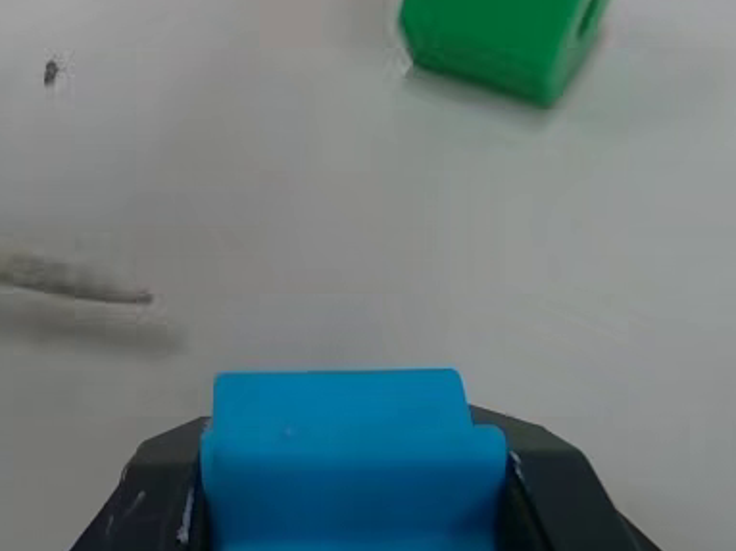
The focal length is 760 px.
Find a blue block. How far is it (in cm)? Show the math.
Location: (350, 500)
Opposite edges: (213, 518), (497, 512)
Apparent size = sqrt((497 - 213)**2 + (518 - 512)**2) = 284 px
Actual size ~ 2.8 cm
Depth = focal length * actual size / apparent size = 760 * 2.8 / 284 = 7.5 cm
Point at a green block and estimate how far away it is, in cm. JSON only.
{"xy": [508, 2], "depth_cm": 12.8}
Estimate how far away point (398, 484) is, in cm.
7.2
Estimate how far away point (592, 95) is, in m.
0.15
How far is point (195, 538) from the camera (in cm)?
7.0
